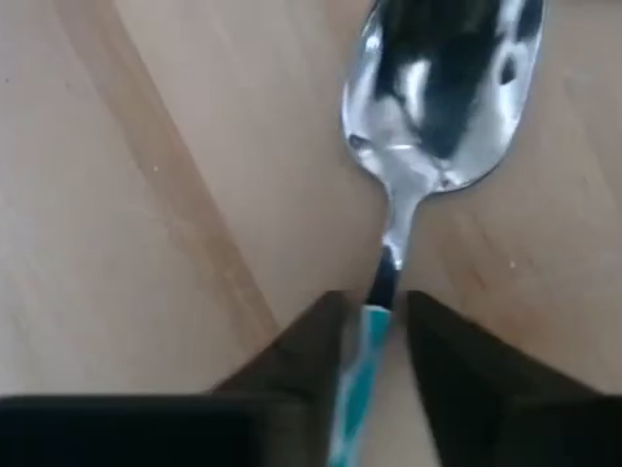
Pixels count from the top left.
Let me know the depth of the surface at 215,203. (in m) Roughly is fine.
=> 0.10 metres
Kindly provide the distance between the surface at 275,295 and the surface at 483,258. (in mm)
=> 49 millimetres
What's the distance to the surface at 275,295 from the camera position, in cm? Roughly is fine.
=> 10 centimetres
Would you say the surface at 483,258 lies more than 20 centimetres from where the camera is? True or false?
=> false
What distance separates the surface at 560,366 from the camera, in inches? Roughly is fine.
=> 4 inches
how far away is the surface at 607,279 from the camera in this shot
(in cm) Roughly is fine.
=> 9 centimetres
